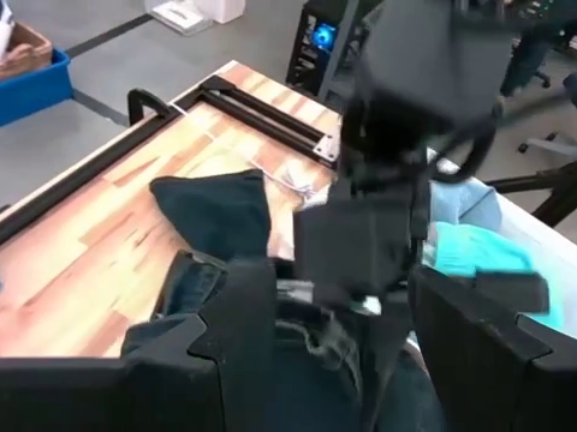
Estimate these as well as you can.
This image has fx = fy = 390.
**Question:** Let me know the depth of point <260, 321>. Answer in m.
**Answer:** 0.084 meters

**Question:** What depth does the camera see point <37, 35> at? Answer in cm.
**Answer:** 195.4 centimeters

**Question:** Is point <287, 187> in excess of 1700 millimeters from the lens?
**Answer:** no

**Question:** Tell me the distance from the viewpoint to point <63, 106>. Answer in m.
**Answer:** 2.129 meters

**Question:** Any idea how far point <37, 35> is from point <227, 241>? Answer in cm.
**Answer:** 197.0 centimeters

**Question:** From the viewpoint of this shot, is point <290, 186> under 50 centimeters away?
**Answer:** no

